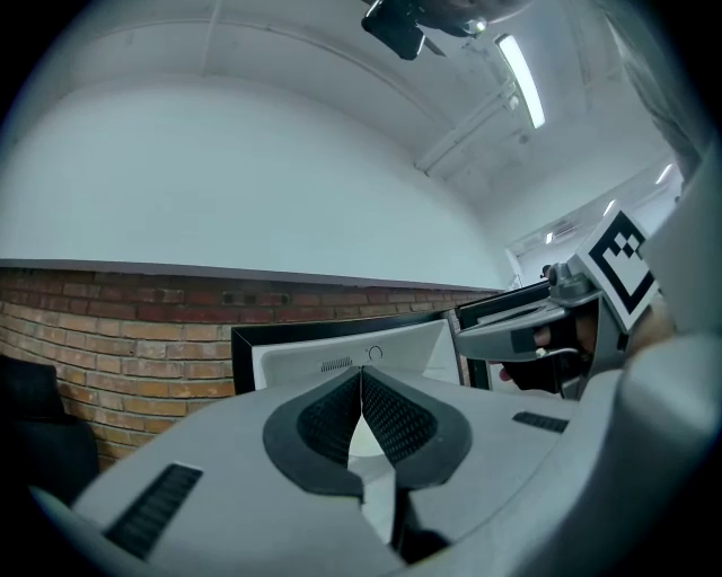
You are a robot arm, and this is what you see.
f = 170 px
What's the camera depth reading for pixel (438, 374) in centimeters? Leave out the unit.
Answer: 35.4
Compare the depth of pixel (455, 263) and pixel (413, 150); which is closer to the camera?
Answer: pixel (455, 263)
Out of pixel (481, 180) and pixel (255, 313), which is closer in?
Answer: pixel (255, 313)
